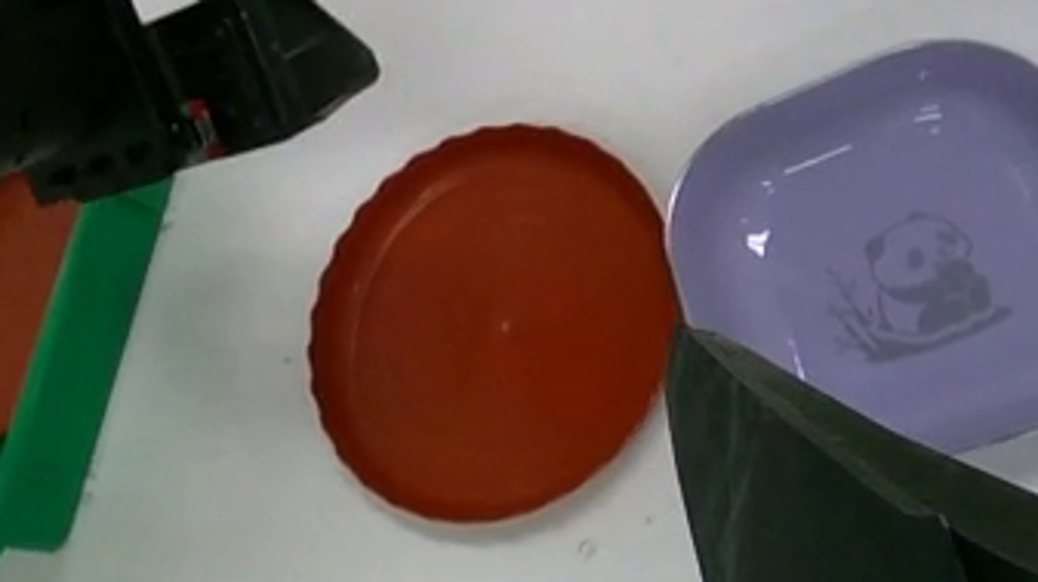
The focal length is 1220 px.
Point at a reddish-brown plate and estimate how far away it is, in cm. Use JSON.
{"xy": [494, 318], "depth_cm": 52.1}
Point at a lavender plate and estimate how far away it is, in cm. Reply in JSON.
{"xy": [913, 229], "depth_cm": 43.6}
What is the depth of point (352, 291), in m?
0.562
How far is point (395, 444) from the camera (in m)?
0.525
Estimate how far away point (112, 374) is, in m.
0.631
